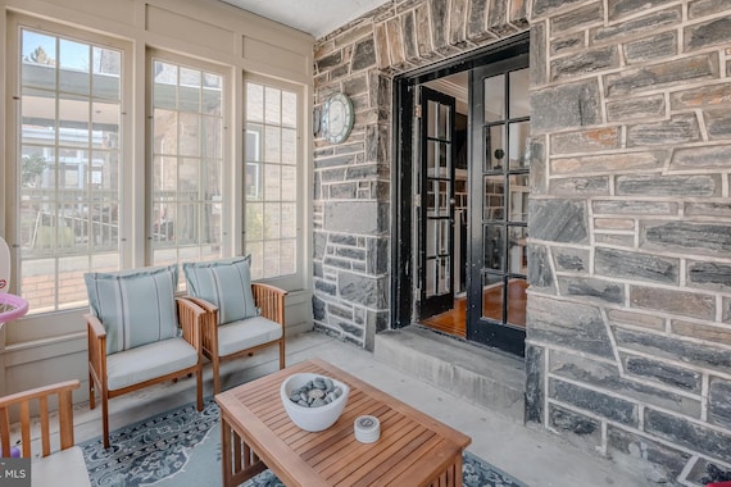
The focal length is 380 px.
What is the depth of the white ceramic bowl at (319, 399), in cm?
148.1
